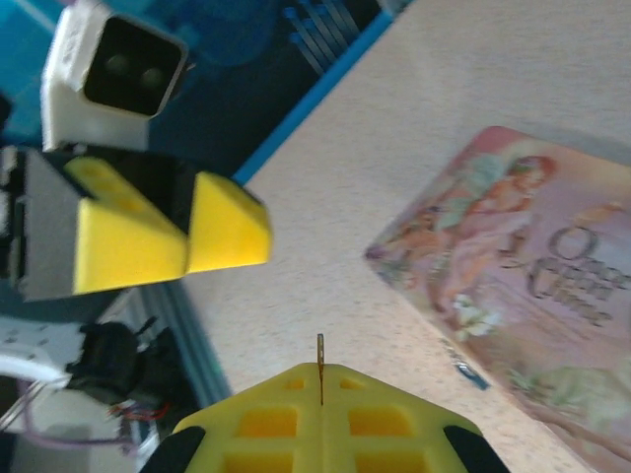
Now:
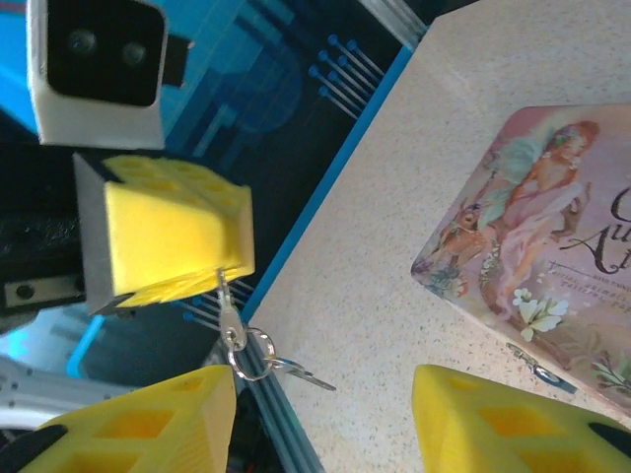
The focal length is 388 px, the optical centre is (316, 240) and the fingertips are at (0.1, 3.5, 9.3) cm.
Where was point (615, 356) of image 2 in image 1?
[528, 367]
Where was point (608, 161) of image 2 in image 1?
[559, 199]
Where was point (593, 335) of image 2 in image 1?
[514, 346]
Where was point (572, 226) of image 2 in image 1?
[516, 249]
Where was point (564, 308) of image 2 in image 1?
[495, 319]
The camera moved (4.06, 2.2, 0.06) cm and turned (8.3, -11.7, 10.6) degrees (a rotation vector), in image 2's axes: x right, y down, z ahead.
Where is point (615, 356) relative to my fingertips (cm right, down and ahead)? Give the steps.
In image 1: (528, 367)
Lens distortion: small
With the camera's turn undone = (528, 367) rotated by (-8.3, 11.7, -10.6) degrees = (695, 400)
Parallax in x = 695 − 615 = 80 px
Pixels from centre = 695 − 316 = 379 px
Depth = (focal length × move right − pixels from centre × move ahead) ÷ parallax = (388 × 4.06 − 379 × 0.06) ÷ 80 = (1575.28 − 22.74) ÷ 80 = 1552.54 ÷ 80 = 19.4 cm
Right of the camera ≈ 15.2 cm
Down from the camera ≈ 5.9 cm
Offset = (right, down, depth) − fingertips = (15.2, 5.9, 19.4) − (0.1, 3.5, 9.3) = (15.1, 2.4, 10.1) cm
Between the fingers? no
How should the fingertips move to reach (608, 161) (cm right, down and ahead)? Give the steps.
In image 1: (559, 199)
Lens distortion: small
With the camera's turn undone = (559, 199) rotated by (-8.3, 11.7, -10.6) degrees = (673, 194)
Parallax in x = 673 − 608 = 65 px
Pixels from centre = 673 − 316 = 357 px
Depth = (focal length × move right − pixels from centre × move ahead) ÷ parallax = (388 × 4.06 − 357 × 0.06) ÷ 65 = (1575.28 − 21.42) ÷ 65 = 1553.86 ÷ 65 = 23.9 cm
Right of the camera ≈ 18.2 cm
Down from the camera ≈ -5.0 cm
Offset = (right, down, depth) − fingertips = (18.2, -5.0, 23.9) − (0.1, 3.5, 9.3) = (18.1, -8.5, 14.6) cm
Between the fingers? no
